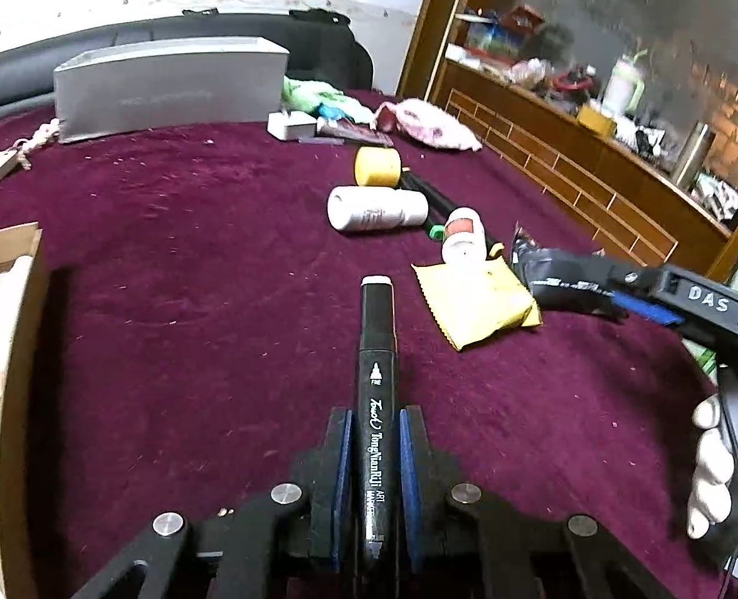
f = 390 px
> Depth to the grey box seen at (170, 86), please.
About 354 mm.
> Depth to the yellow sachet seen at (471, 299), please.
About 234 mm.
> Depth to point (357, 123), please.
About 495 mm.
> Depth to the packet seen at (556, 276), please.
About 275 mm.
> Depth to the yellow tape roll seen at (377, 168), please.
About 347 mm.
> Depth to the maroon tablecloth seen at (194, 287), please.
About 221 mm.
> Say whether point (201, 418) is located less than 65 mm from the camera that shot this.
no
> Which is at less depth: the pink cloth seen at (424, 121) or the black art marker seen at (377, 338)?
Closer: the black art marker
